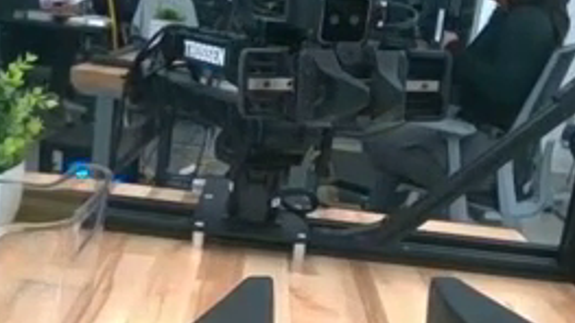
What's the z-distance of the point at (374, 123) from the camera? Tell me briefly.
Roughly 62.2 cm.

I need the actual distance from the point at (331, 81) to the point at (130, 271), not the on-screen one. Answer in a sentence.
My estimate is 25.4 cm.

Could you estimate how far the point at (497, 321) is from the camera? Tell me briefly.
Roughly 8.7 cm.

